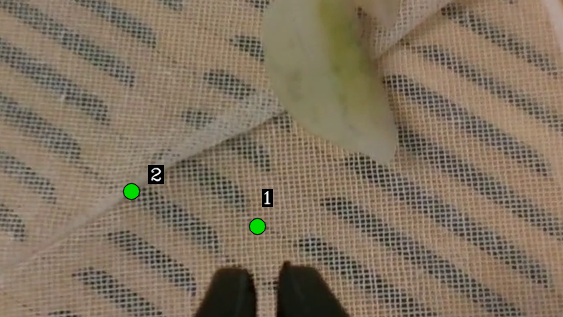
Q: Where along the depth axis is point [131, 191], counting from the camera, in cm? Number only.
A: 21.7
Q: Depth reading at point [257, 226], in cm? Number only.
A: 21.8
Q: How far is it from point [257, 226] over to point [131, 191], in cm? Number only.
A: 3.9
